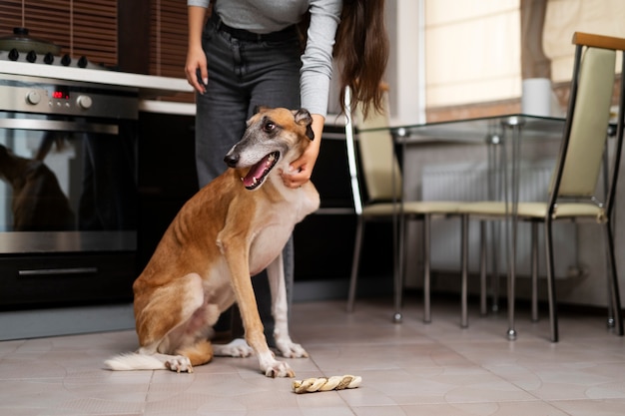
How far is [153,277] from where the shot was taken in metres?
2.44

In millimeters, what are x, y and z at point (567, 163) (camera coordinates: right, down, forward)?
(962, -169, 2945)

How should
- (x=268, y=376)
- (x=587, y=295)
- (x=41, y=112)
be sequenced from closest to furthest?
(x=268, y=376)
(x=41, y=112)
(x=587, y=295)

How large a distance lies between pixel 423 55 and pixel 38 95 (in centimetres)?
252

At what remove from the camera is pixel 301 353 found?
2.58 m

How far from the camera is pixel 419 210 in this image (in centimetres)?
351

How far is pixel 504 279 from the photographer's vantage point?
412 centimetres

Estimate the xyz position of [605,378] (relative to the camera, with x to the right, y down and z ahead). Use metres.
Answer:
(0.86, 0.50, 2.29)

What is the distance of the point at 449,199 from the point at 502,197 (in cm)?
29

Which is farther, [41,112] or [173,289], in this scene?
[41,112]

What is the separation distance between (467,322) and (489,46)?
1729mm

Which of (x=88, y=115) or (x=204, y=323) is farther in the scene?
(x=88, y=115)

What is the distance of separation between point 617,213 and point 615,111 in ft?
1.55

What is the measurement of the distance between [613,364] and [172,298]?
1423 mm

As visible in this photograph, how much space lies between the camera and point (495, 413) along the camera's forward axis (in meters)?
1.85

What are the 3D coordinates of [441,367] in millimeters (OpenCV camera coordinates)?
(403, 498, 2436)

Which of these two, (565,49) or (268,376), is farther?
(565,49)

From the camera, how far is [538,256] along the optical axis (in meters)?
3.67

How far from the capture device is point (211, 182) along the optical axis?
2576 millimetres

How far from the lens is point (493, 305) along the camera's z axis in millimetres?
3816

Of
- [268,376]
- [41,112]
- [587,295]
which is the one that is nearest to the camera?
[268,376]

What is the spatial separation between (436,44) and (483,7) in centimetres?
40

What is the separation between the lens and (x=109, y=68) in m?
3.31
